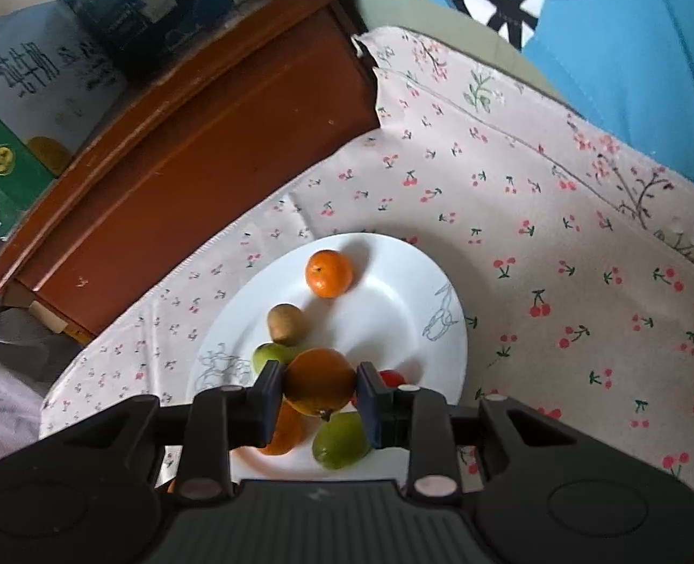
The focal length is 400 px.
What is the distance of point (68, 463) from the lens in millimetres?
52

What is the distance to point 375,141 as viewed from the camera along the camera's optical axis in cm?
36.3

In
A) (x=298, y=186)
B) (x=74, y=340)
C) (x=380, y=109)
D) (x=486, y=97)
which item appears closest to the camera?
(x=486, y=97)

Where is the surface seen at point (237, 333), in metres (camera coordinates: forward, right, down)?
(0.301, -0.084, 0.040)

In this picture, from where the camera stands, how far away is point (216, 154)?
1.141 ft

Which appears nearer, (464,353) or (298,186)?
(464,353)

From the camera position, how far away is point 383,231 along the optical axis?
30.4 centimetres

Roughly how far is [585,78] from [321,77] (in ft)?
0.860

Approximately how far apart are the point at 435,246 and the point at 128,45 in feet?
1.705

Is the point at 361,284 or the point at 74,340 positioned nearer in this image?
the point at 361,284

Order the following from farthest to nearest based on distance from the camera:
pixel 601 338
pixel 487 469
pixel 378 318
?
1. pixel 378 318
2. pixel 601 338
3. pixel 487 469

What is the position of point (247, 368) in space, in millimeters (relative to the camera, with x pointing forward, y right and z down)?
(283, -72, 63)

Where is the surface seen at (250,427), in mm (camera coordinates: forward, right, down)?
(94, -24, 37)

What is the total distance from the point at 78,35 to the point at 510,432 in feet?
2.086

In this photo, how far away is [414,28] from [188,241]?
0.985 feet

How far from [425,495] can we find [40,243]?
0.414m

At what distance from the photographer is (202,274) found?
38.4cm

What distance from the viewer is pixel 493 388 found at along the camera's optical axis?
0.197 m

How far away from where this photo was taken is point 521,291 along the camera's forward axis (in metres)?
0.222

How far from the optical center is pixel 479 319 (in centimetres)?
22.6

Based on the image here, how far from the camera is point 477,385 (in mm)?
203

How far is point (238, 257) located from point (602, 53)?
0.336 m

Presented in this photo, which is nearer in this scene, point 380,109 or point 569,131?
point 569,131
